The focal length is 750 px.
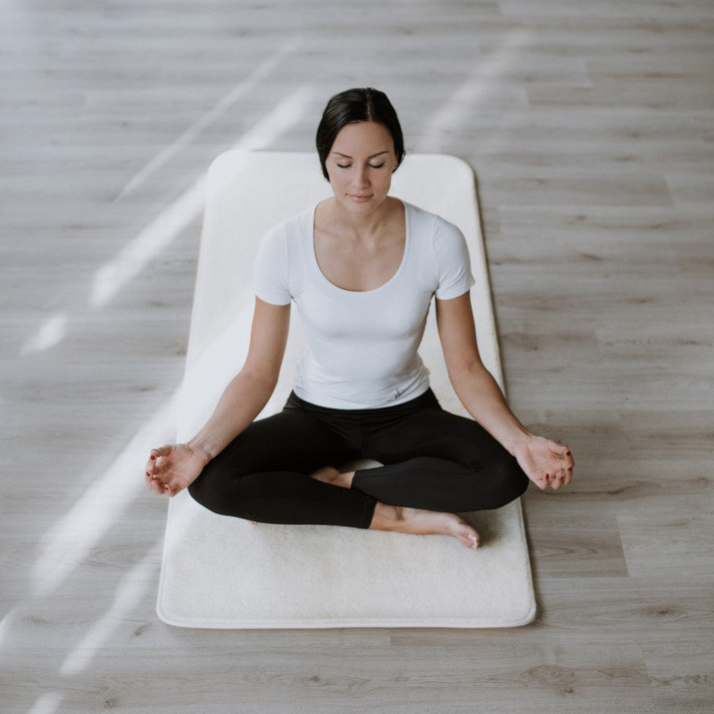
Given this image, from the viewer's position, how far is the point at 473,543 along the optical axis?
1.57 meters

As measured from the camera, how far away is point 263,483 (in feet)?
4.77

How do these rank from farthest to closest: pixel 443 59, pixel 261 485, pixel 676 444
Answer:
pixel 443 59 → pixel 676 444 → pixel 261 485

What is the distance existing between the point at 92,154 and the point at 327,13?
3.68 feet

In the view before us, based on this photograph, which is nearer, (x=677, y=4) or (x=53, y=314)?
(x=53, y=314)

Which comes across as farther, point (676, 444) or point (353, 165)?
point (676, 444)

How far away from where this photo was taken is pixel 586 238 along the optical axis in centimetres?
221

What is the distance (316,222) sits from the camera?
1364mm

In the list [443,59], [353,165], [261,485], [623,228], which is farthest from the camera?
[443,59]

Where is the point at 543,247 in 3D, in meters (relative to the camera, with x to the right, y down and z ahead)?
(0.54, -0.32, 2.19)

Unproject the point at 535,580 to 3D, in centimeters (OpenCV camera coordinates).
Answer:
(38, 47, 159)

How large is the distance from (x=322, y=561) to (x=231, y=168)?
1.32 metres

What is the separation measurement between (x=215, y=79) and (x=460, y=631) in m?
2.03

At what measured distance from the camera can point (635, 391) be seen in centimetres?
189

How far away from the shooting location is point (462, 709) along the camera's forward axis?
1430mm

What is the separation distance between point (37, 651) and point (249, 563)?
444 mm

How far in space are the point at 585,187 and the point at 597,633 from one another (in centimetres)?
138

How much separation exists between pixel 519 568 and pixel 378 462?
1.23 ft

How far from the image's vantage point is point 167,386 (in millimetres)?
1874

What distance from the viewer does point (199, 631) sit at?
151 cm

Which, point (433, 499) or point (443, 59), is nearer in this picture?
point (433, 499)

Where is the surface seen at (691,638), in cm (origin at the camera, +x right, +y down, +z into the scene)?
(68, 57, 152)

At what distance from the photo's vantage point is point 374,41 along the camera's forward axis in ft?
9.18
